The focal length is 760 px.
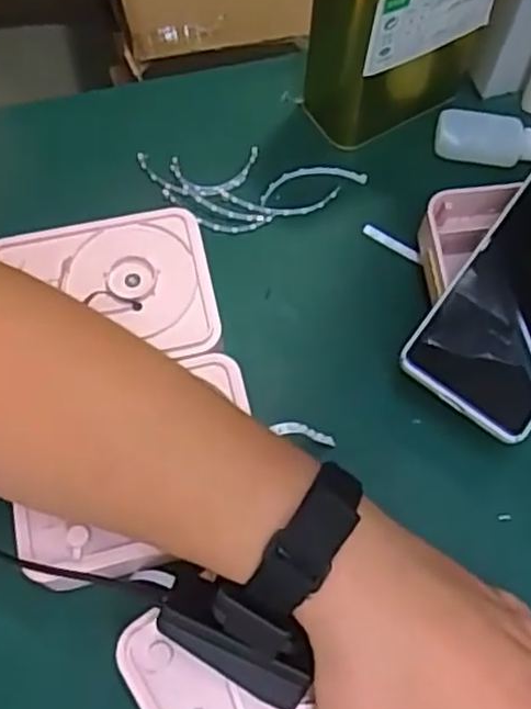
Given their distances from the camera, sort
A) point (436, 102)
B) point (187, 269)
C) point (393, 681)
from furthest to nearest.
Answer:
point (436, 102) → point (187, 269) → point (393, 681)

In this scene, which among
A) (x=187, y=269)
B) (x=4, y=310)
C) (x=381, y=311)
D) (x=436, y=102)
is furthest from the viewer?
(x=436, y=102)

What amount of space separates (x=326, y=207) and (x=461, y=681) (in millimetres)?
301

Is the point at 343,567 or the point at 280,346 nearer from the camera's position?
the point at 343,567

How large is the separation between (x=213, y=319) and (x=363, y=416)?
11.0 cm

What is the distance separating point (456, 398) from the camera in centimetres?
40.5

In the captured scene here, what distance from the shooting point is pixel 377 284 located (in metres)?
0.492

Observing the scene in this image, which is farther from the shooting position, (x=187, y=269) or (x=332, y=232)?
(x=332, y=232)

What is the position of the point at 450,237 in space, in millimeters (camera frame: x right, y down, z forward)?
(112, -71, 452)

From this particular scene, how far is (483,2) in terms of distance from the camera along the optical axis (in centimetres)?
45.2

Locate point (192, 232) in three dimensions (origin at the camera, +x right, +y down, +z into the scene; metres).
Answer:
(-0.043, -0.073, 0.449)

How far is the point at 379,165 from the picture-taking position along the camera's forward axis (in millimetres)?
519

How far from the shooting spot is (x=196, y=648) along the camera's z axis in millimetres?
336

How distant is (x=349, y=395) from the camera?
1.545 feet

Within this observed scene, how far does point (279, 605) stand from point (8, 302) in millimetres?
182

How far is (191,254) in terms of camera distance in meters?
0.444

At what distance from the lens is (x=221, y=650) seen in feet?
1.092

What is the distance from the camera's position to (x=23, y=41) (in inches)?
59.35

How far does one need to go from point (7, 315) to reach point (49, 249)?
9.9 cm

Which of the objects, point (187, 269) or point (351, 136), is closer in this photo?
point (187, 269)

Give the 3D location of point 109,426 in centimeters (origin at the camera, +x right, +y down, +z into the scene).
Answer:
(-6.6, 3.0, 33.1)

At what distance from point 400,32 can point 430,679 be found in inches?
13.46

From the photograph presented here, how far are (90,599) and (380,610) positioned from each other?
164 mm
